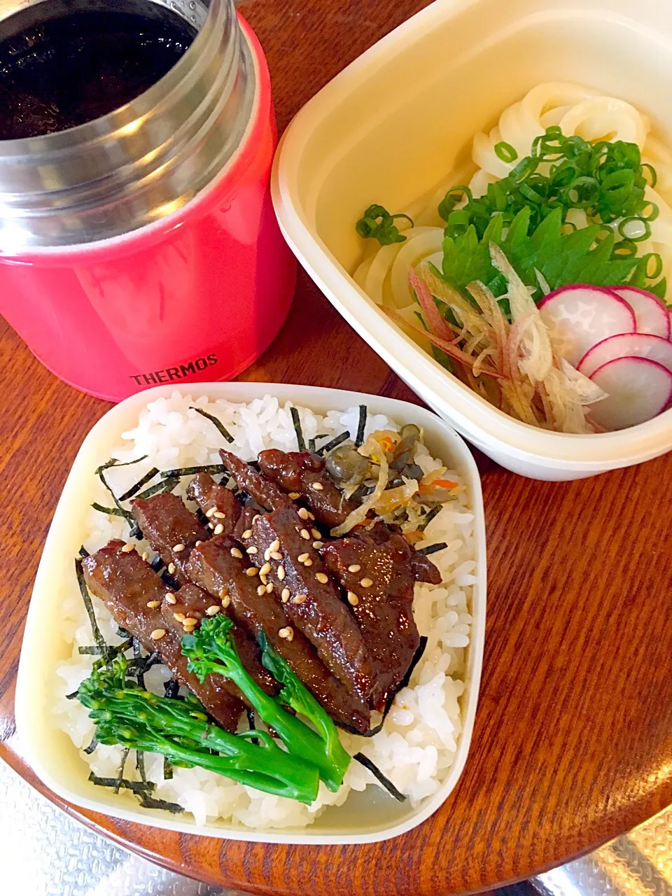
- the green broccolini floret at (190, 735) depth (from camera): 25.2 cm.
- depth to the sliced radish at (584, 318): 30.5 cm.
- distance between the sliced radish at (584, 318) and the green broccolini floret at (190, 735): 17.1 cm.
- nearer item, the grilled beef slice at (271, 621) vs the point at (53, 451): The grilled beef slice at (271, 621).
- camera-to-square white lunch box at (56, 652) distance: 28.4 cm.
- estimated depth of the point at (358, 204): 35.5 cm.
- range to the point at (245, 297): 30.7 cm.
